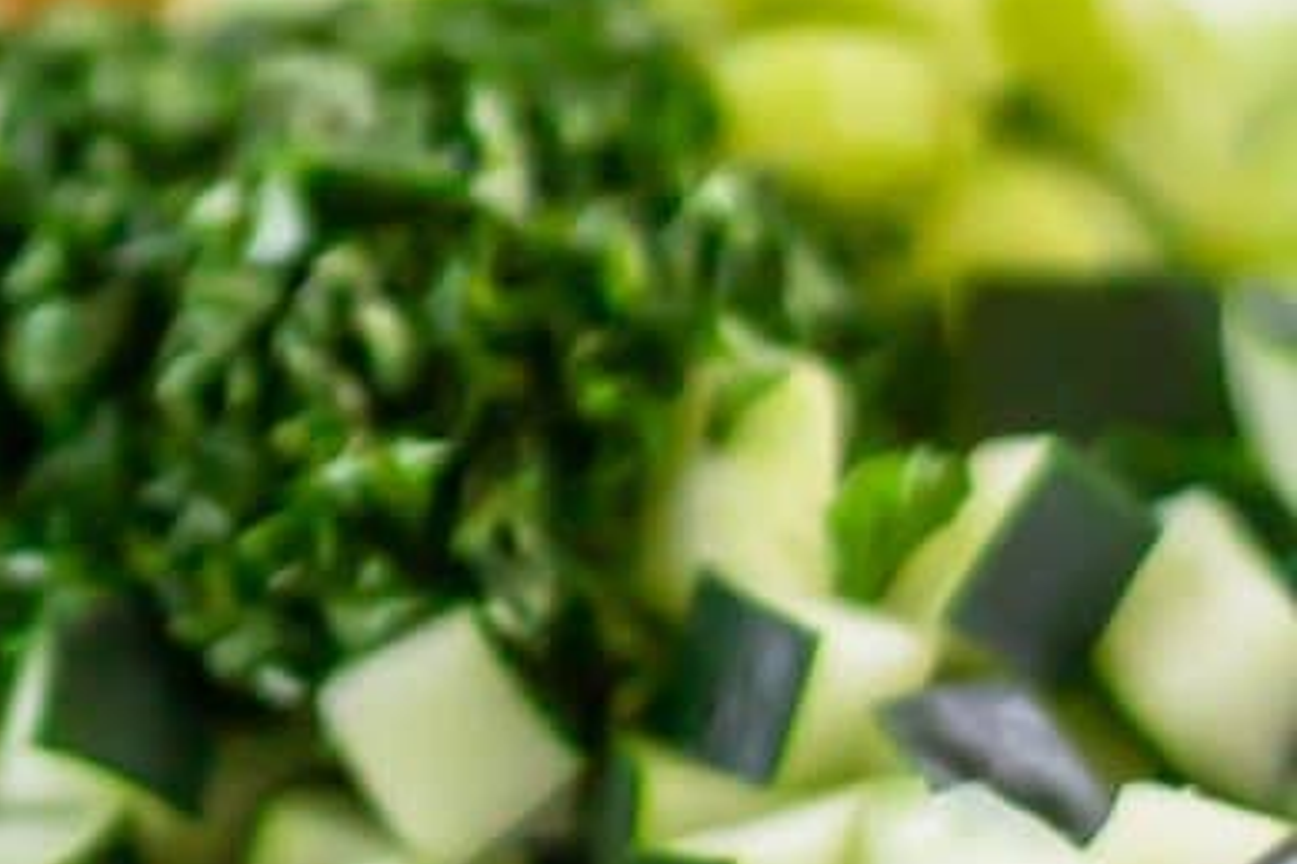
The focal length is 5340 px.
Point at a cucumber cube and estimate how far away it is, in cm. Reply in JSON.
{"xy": [448, 742], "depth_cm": 37.8}
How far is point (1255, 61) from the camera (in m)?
0.458
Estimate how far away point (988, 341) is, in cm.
41.8
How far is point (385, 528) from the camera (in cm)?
39.2
